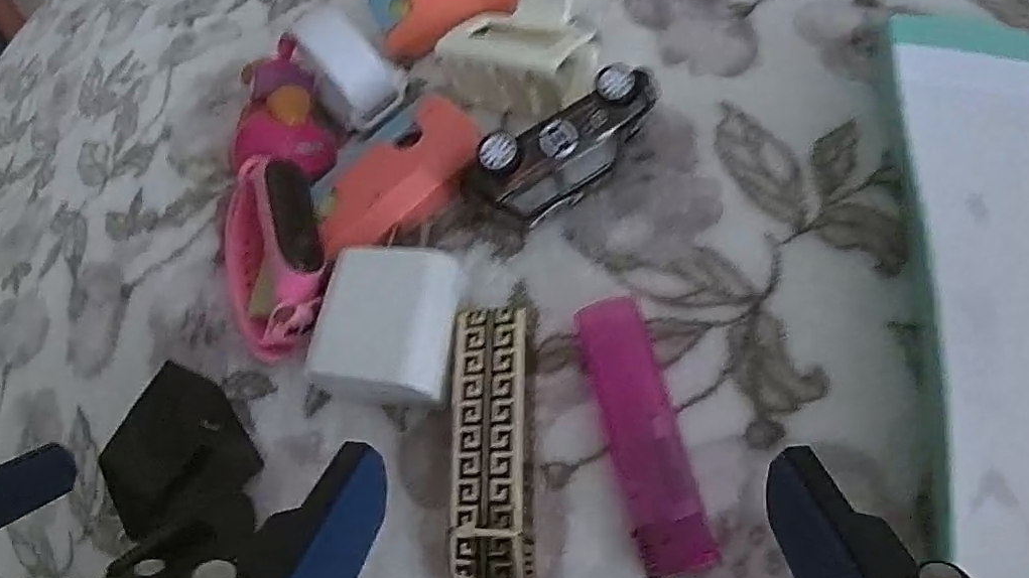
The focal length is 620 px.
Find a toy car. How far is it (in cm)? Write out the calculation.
Location: (539, 171)
Endpoints: (477, 199), (656, 92)
Size in the image = sqrt((656 - 477)^2 + (199 - 92)^2) = 209 px
Actual size ≈ 6.6 cm
Distance = focal length * actual size / size in the image = 620 * 6.6 / 209 = 19.6 cm
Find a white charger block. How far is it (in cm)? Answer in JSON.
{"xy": [383, 339], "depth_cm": 16.5}
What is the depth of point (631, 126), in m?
0.191
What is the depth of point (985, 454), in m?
0.145
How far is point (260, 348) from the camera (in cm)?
19.1
